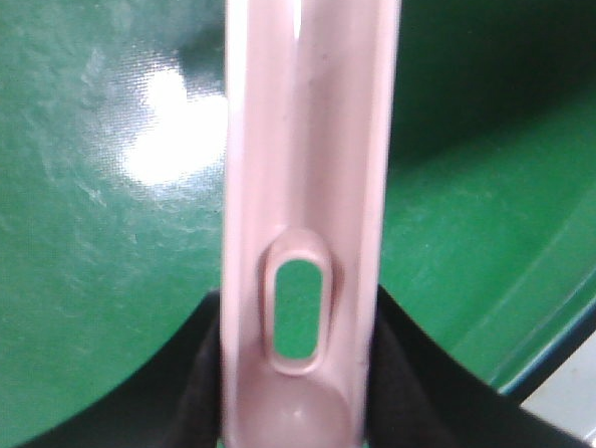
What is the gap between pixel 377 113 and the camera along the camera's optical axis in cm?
9.6

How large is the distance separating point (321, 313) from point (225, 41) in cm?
9.4

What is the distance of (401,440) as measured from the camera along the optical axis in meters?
0.06

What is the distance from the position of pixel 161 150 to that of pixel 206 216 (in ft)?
0.10

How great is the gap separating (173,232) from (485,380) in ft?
0.50

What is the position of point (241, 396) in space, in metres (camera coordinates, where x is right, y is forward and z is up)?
(-0.008, 0.074, -0.025)

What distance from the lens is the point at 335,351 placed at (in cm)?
8.7

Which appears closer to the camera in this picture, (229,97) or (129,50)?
(229,97)

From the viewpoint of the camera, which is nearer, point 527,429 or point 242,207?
point 527,429

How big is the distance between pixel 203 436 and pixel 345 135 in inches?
2.80

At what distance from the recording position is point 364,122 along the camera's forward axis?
0.10 meters

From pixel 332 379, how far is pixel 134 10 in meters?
0.13

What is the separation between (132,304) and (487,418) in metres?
0.17

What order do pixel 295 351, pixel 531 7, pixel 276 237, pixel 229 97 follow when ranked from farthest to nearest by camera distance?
1. pixel 295 351
2. pixel 531 7
3. pixel 276 237
4. pixel 229 97

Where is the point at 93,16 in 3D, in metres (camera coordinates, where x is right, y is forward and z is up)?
(-0.065, 0.154, 0.066)

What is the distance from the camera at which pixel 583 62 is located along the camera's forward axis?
15.7cm

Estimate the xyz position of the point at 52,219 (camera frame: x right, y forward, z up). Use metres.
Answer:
(-0.096, 0.193, 0.002)

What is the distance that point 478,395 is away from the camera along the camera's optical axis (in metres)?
0.07

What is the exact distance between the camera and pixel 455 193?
181mm

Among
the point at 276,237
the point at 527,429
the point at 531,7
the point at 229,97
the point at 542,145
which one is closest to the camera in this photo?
the point at 527,429

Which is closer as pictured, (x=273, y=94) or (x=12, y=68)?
(x=273, y=94)

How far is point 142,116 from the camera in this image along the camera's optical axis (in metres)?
0.17

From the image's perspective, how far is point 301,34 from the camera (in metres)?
0.11
